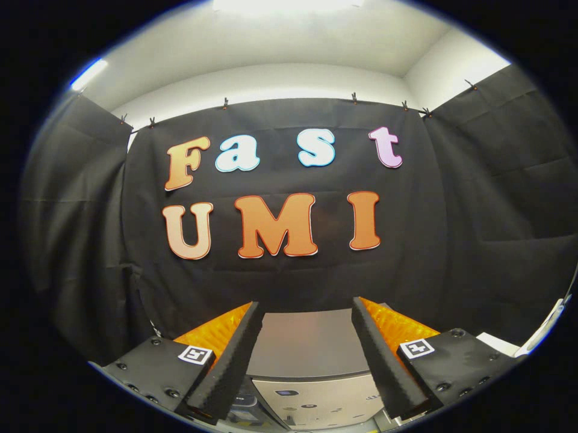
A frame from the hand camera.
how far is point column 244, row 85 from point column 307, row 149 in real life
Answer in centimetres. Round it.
72cm

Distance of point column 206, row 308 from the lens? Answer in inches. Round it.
33in

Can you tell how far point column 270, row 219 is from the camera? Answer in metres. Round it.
0.84m

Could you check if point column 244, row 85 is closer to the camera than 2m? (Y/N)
Y

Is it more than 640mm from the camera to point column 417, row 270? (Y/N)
Y

